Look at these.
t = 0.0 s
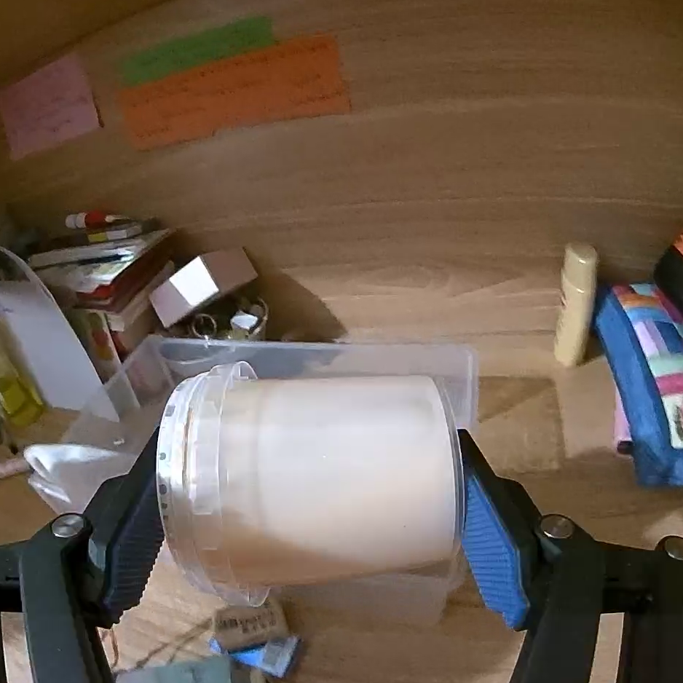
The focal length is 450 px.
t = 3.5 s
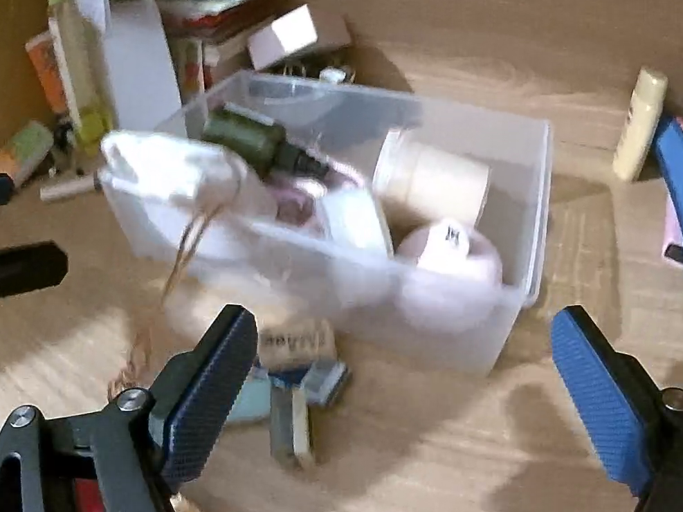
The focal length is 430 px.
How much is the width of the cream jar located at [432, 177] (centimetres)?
4.5

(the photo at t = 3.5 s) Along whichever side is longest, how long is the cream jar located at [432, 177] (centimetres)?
6.9

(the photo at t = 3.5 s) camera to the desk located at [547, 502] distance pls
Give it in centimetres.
15.4

